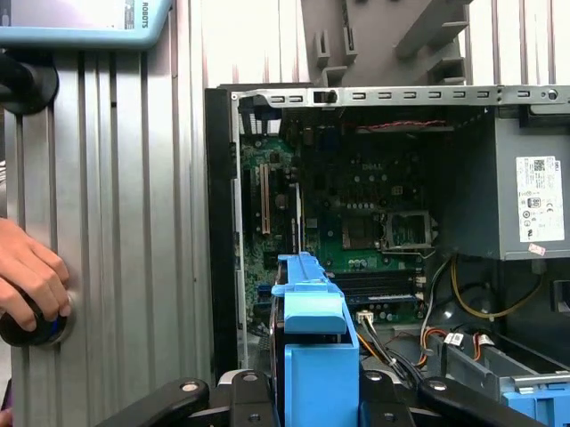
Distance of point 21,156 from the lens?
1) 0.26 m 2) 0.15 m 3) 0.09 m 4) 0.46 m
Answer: 4) 0.46 m
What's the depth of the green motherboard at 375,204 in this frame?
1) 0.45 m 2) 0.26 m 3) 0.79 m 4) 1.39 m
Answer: 1) 0.45 m
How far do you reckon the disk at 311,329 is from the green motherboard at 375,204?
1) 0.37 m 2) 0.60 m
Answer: 1) 0.37 m
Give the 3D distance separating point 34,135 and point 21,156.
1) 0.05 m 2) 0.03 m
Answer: 2) 0.03 m
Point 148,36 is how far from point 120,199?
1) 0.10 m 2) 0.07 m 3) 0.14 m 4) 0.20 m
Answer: 4) 0.20 m
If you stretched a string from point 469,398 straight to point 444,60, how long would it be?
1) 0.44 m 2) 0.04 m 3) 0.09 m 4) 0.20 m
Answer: 1) 0.44 m
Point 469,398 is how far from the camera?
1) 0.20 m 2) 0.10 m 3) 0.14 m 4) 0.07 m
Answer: 2) 0.10 m
